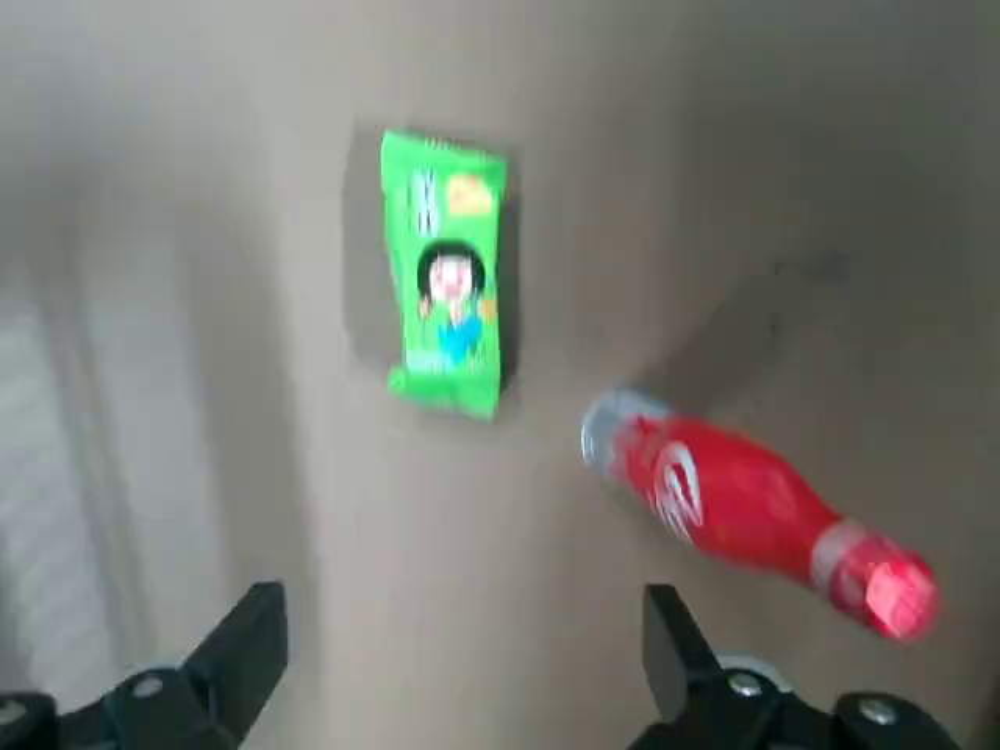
teleop here, will the green snack fit between the pads at 0.071 metres open?
yes
